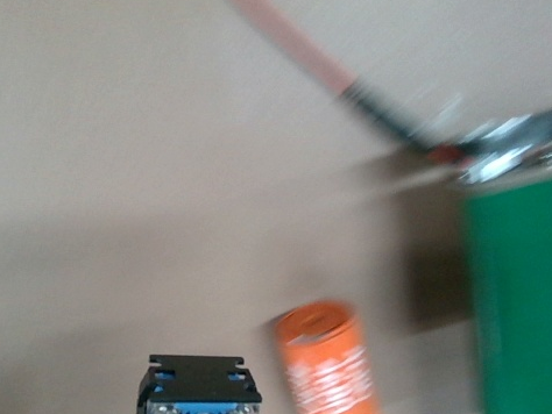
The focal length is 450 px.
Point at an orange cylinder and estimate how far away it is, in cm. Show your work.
Position in the image: (319, 335)
Endpoints: (291, 387), (368, 366)
Apparent span = sqrt((368 - 291)^2 + (387 - 366)^2) = 80 px
Physical span ≈ 4.6 cm
Depth = focal length * physical span / apparent span = 450 * 4.6 / 80 = 25.9 cm
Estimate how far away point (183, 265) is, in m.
0.267
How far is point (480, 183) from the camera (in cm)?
20.1
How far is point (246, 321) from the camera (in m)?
0.281
